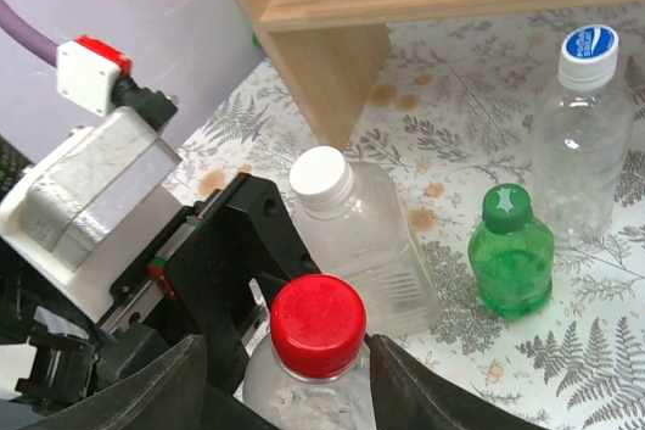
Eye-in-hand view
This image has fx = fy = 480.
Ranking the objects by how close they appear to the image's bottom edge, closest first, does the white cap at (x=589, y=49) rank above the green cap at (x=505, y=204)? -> no
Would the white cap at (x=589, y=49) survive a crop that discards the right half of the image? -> no
